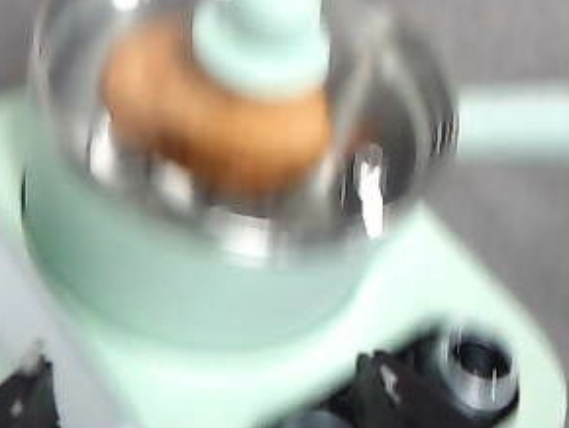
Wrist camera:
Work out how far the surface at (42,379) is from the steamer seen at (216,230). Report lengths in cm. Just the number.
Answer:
16.6
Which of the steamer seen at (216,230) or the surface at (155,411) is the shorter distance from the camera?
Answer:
steamer seen at (216,230)
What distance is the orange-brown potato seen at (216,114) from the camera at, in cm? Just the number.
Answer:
32.1
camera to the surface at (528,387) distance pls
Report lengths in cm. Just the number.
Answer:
38.2
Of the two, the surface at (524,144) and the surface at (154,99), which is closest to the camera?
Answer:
surface at (154,99)
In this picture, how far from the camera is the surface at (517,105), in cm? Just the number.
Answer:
39.3
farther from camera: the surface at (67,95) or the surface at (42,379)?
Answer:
surface at (67,95)
